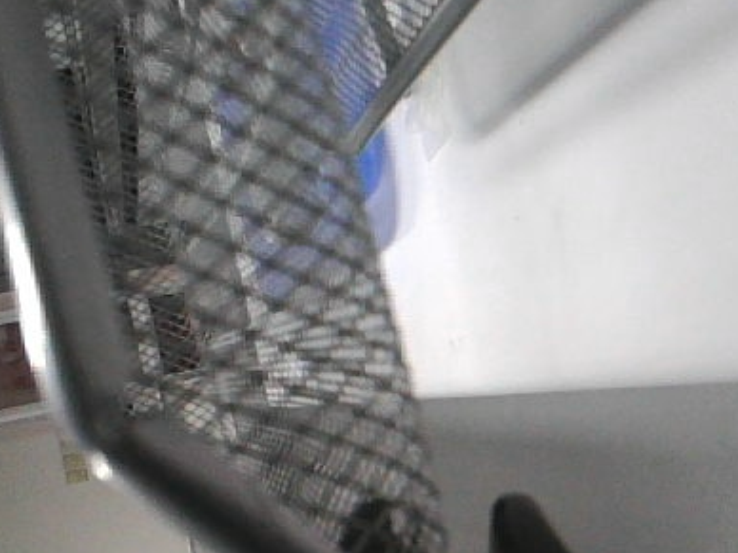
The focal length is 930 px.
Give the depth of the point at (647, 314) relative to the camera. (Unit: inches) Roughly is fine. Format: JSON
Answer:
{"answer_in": 9}
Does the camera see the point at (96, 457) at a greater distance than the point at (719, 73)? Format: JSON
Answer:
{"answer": false}
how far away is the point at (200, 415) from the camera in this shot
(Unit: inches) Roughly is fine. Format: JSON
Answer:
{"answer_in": 3}
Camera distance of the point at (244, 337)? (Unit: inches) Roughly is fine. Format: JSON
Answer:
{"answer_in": 3}
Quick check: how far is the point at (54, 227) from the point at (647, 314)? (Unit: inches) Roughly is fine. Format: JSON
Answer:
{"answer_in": 7}
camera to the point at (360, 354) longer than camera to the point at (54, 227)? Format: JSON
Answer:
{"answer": true}
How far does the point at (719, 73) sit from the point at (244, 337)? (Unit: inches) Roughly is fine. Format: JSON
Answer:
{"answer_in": 5}
